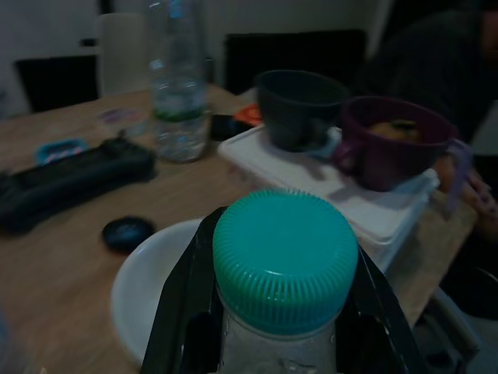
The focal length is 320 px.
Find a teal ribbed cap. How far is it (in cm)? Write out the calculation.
Position in the image: (285, 247)
Opposite edges: (214, 262), (356, 262)
Size in the image = 356 − 214 = 142 px
Real size ≈ 2.8 cm
Depth = focal length × real size ÷ size in the image = 320 × 2.8 ÷ 142 = 6.3 cm
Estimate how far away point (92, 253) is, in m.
0.374
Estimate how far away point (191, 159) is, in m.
0.547
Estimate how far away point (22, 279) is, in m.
0.341
